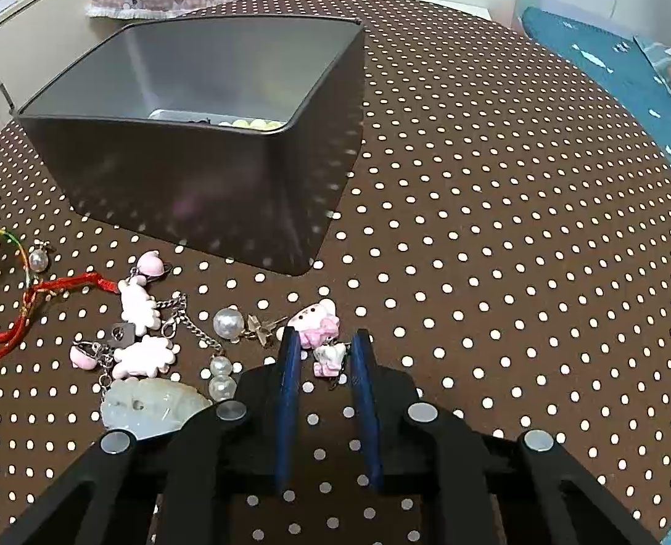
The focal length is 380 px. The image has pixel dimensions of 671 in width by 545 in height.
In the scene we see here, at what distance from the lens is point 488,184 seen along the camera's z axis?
17.7cm

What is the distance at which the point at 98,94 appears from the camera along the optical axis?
16.5cm

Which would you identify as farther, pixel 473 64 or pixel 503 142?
pixel 473 64

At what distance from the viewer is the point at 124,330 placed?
0.132 meters

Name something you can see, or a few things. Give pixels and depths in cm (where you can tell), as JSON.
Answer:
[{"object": "grey metal box", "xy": [201, 164], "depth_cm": 11.0}, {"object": "pink-and-white cat charm", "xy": [318, 330], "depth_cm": 12.9}, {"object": "clear bead", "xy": [229, 323]}, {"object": "pale jade-like pendant", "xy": [155, 407], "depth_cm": 11.3}, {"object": "desk", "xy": [509, 213], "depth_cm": 16.7}]

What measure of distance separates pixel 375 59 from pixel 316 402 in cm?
24.1

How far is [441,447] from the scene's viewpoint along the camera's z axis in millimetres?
67

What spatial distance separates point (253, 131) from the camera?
9.4cm

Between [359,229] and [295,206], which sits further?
[359,229]

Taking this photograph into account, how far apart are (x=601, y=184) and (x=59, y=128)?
27.3 centimetres

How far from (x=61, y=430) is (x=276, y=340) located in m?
0.097

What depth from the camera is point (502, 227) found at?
16.2 cm

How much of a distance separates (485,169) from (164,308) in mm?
168

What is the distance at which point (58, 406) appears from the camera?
0.386ft

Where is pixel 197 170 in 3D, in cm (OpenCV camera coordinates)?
(-4.4, -3.2, 11.3)

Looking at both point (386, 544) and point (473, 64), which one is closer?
point (386, 544)

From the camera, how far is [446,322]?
139 millimetres

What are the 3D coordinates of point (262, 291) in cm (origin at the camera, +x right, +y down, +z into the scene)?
(-2.9, 0.8, 14.8)
